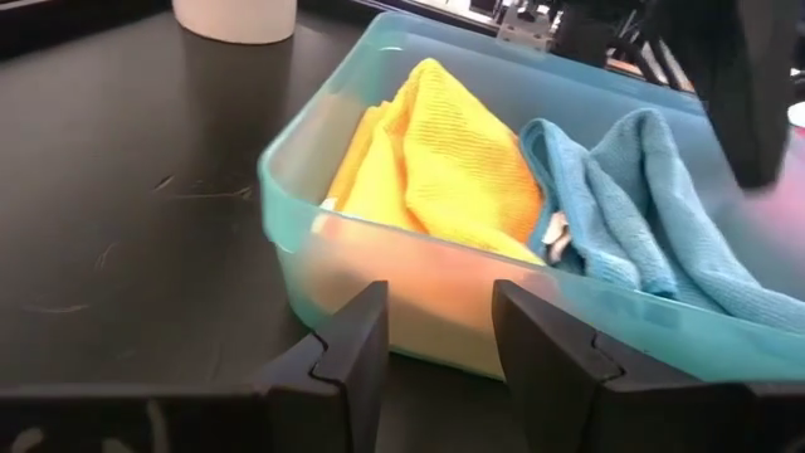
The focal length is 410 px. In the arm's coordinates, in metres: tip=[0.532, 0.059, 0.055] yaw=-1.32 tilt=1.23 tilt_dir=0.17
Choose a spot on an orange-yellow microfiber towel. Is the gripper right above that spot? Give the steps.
Orange-yellow microfiber towel: pixel (434, 178)
Where the gripper would land: (400, 399)
Error right in the picture: about 0.005 m
Error up in the picture: about 0.079 m
Picture right, in the arm's axes = (cos(yaw), sin(yaw)) = (cos(-1.32), sin(-1.32)) = (0.248, -0.969)
Picture up, in the arm's axes = (-sin(yaw), cos(yaw)) = (0.969, 0.248)
Move = error right * picture right + error up * picture up = 0.005 * (0.248, -0.969) + 0.079 * (0.969, 0.248) = (0.078, 0.015) m
Goal = tip + move = (0.532, 0.059) + (0.078, 0.015) = (0.610, 0.074) m
Length of the move = sqrt(0.078^2 + 0.015^2) = 0.079 m
Lined up (within 0.02 m)? 0.079 >= 0.02, so no
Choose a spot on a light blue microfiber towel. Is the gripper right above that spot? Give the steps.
Light blue microfiber towel: pixel (644, 243)
Where the gripper would land: (400, 399)
Error right in the picture: about 0.088 m
Error up in the picture: about 0.048 m
Picture right, in the arm's axes = (cos(yaw), sin(yaw)) = (cos(-1.32), sin(-1.32)) = (0.248, -0.969)
Picture up, in the arm's axes = (-sin(yaw), cos(yaw)) = (0.969, 0.248)
Move = error right * picture right + error up * picture up = 0.088 * (0.248, -0.969) + 0.048 * (0.969, 0.248) = (0.068, -0.073) m
Goal = tip + move = (0.532, 0.059) + (0.068, -0.073) = (0.600, -0.014) m
Length of the move = sqrt(0.068^2 + (-0.073)^2) = 0.100 m
Lined up (within 0.02 m)? 0.100 >= 0.02, so no
